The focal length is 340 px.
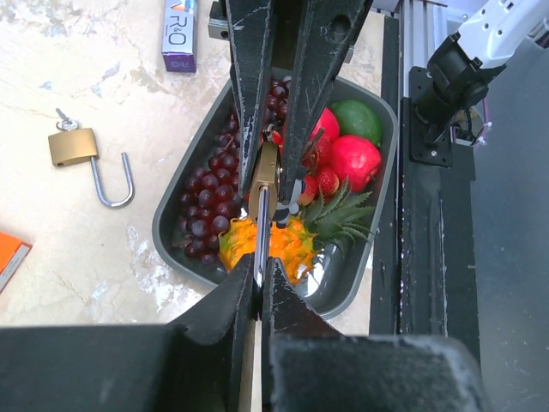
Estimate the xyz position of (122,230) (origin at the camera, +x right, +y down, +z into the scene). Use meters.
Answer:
(-0.207, 0.028, 0.437)

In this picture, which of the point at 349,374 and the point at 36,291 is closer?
the point at 349,374

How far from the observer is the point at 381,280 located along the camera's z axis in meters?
0.467

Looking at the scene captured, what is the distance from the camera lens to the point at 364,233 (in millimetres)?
417

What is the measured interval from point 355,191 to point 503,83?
0.422 m

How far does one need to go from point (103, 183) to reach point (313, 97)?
1.340ft

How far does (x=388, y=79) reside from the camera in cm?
60.6

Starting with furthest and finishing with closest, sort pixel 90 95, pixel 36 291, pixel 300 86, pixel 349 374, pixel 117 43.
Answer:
pixel 117 43 → pixel 90 95 → pixel 36 291 → pixel 300 86 → pixel 349 374

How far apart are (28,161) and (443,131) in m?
0.622

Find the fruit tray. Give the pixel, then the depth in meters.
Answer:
(165, 232), 0.396 meters

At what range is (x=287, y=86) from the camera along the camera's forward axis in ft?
1.623

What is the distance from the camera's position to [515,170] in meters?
0.556

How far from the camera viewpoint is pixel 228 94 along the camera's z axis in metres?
0.469

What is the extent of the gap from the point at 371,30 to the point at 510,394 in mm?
634

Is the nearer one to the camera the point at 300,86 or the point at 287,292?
the point at 287,292

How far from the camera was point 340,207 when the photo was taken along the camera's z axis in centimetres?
41.4

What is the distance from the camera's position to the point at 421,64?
621mm

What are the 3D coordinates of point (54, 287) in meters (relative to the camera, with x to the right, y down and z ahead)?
(-0.273, 0.095, 0.400)
